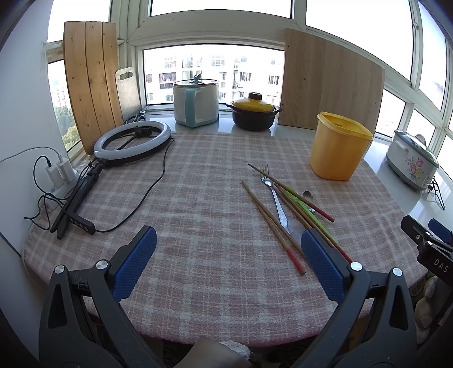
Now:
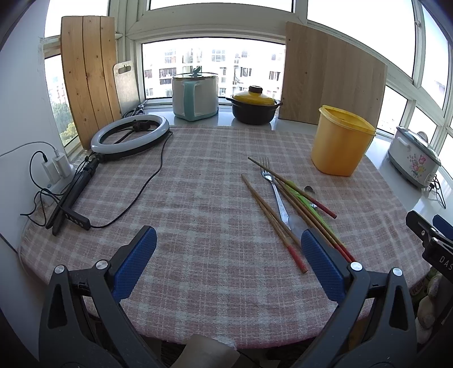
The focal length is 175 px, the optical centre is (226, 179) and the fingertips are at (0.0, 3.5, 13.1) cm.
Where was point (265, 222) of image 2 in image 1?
[265, 226]
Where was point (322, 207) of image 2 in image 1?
[320, 211]
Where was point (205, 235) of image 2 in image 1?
[208, 239]
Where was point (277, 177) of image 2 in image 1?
[276, 183]
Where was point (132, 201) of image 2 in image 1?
[136, 206]
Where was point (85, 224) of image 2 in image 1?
[89, 228]
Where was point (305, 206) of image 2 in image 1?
[304, 210]
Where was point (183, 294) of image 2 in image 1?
[187, 296]
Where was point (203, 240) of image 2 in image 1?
[206, 243]
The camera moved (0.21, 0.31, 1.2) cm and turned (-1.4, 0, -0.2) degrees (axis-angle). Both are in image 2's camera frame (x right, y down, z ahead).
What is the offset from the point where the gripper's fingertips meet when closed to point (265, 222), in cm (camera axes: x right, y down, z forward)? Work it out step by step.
Same point in image 1: (265, 226)
Lens distortion: small
With the camera's turn undone = (265, 226) rotated by (1.4, 0, 0.2) degrees = (265, 222)
Shift in x = 265 - 265 = 0 px, too small to triangulate
Depth by eye ≈ 27.0 cm
Right of the camera ≈ 6.2 cm
Down from the camera ≈ 7.0 cm
Offset = (right, down, depth) - fingertips = (6.2, 7.0, 27.0) - (0.0, 3.5, 13.1) = (6.2, 3.5, 13.9) cm
If I closed now, would that point be between the fingertips? no
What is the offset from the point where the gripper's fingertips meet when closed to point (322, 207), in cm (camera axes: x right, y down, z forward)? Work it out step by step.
Same point in image 1: (320, 211)
Lens distortion: too large to triangulate
Depth by eye ≈ 28.4 cm
Right of the camera ≈ 17.5 cm
Down from the camera ≈ 5.2 cm
Offset = (right, down, depth) - fingertips = (17.5, 5.2, 28.4) - (0.0, 3.5, 13.1) = (17.5, 1.7, 15.3) cm
If I closed now, would that point be between the fingertips? no
